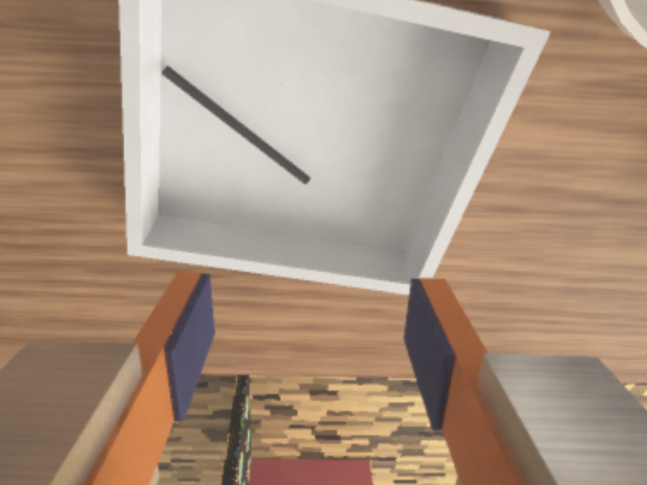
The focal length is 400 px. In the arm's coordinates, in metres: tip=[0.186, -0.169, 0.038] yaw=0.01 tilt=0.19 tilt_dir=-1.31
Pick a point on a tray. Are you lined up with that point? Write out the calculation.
Tray: at (315, 104)
Spot straight below the gripper: (301, 128)
Offset right in the picture ≈ 0.006 m
Offset up in the picture ≈ 0.011 m
Picture right, in the arm's axes = (cos(yaw), sin(yaw)) = (cos(0.01), sin(0.01)) = (1.000, 0.010)
Picture up, in the arm's axes = (-sin(yaw), cos(yaw)) = (-0.010, 1.000)
Move = offset right × picture right + offset up × picture up = 0.006 × (1.000, 0.010) + 0.011 × (-0.010, 1.000) = (0.006, 0.011) m
New position = tip + move = (0.186, -0.169) + (0.006, 0.011) = (0.192, -0.158) m
Distance to move = √(0.006² + 0.011²) = 0.013 m
Lined up (within 0.02 m)? 0.013 < 0.02, so yes
